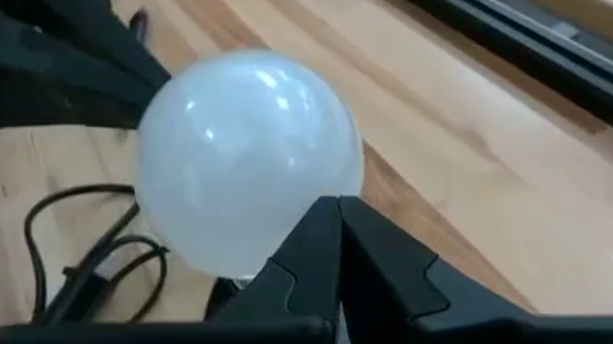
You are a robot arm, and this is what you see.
- sensor-to-surface at (535, 64) distance: 29 centimetres
- farther item, the surface at (603, 211) vs the surface at (61, 196): the surface at (61, 196)
- deeper of the surface at (278, 297) and the surface at (592, 68): the surface at (592, 68)
- the surface at (84, 285) camera distance: 26 centimetres
- the surface at (164, 193) range from camera: 13 centimetres
